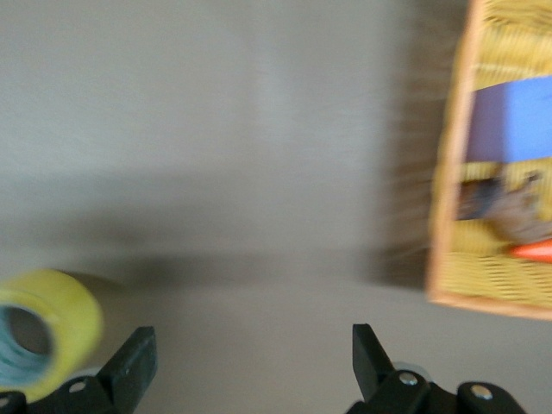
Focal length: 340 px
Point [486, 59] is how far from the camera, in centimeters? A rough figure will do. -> 30
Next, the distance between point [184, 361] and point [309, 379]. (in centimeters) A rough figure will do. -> 13
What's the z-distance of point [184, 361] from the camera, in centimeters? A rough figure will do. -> 35
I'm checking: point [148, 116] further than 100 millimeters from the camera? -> Yes
